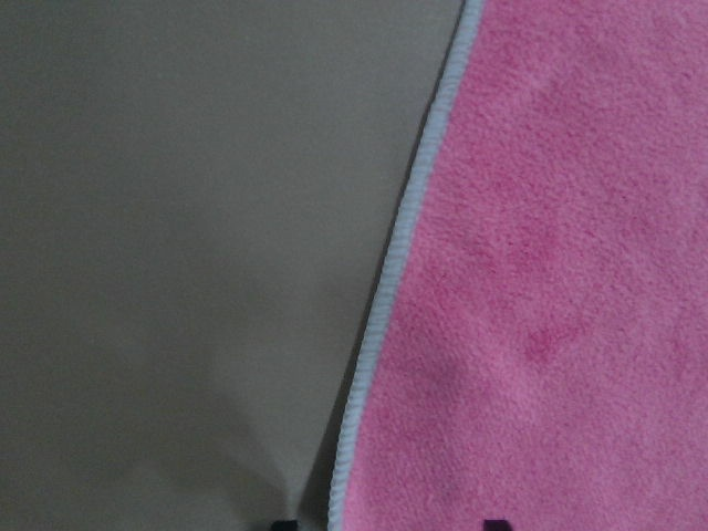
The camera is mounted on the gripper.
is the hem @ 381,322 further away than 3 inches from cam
Yes
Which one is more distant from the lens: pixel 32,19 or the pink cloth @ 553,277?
pink cloth @ 553,277
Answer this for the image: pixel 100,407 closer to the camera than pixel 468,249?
Yes
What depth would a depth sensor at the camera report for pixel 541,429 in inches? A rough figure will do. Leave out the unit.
7
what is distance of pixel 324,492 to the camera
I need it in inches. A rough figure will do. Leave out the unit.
6
